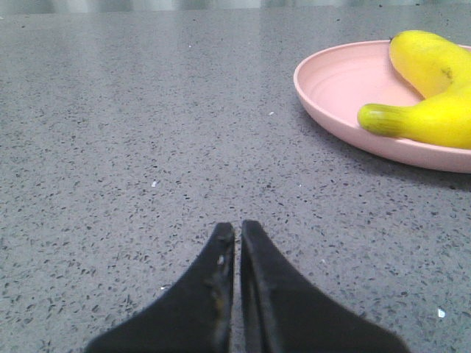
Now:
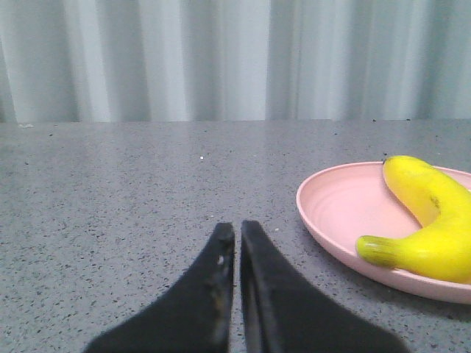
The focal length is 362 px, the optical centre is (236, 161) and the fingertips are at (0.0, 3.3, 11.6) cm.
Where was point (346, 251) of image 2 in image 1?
[347, 124]
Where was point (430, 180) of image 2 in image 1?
[442, 52]
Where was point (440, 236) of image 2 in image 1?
[451, 104]
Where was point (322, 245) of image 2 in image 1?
[320, 122]
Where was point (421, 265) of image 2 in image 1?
[427, 133]
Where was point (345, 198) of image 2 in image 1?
[346, 80]
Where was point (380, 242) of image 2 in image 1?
[386, 109]
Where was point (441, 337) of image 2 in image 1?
[442, 206]
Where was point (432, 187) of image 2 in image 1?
[444, 58]
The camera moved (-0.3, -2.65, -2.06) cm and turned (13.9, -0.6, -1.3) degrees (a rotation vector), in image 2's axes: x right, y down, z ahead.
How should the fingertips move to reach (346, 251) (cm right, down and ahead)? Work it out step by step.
Same point in image 1: (347, 124)
Lens distortion: small
With the camera's turn undone = (347, 124) rotated by (-13.9, 0.6, 1.3) degrees = (352, 215)
Disparity in y = 215 - 251 = -36 px
Pixels from centre = 215 - 161 = 54 px
Depth = (focal length * move down - pixels from centre * move ahead) / disparity = (362 * (-2.65) - 54 * (-2.06)) / (-36) = (-959.3 - (-111.24)) / (-36) = -848.06 / (-36) = 23.6 cm
Right of the camera = (x - centre x) * depth / focal length = (346 - 236) * 23.6 / 362 = 7.2 cm
Down from the camera = (y - centre y) * depth / focal length = (251 - 161) * 23.6 / 362 = 5.9 cm
From the fingertips = (right, down, depth) - fingertips = (7.2, 5.9, 23.6) - (0.0, 3.3, 11.6) = (7.2, 2.6, 12.0) cm
Would closing now pinch that exact spot? no
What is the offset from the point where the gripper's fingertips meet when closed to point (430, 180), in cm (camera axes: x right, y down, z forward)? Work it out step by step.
Same point in image 1: (442, 52)
Lens distortion: small
With the camera's turn undone = (442, 52) rotated by (-13.9, 0.6, 1.3) degrees = (440, 147)
Disparity in y = 147 - 180 = -33 px
Pixels from centre = 147 - 161 = -14 px
Depth = (focal length * move down - pixels from centre * move ahead) / disparity = (362 * (-2.65) - (-14) * (-2.06)) / (-33) = (-959.3 - 28.84) / (-33) = -988.14 / (-33) = 29.9 cm
Right of the camera = (x - centre x) * depth / focal length = (430 - 236) * 29.9 / 362 = 16.0 cm
Down from the camera = (y - centre y) * depth / focal length = (180 - 161) * 29.9 / 362 = 1.6 cm
From the fingertips = (right, down, depth) - fingertips = (16.0, 1.6, 29.9) - (0.0, 3.3, 11.6) = (16.0, -1.7, 18.3) cm
Would closing now pinch that exact spot? no
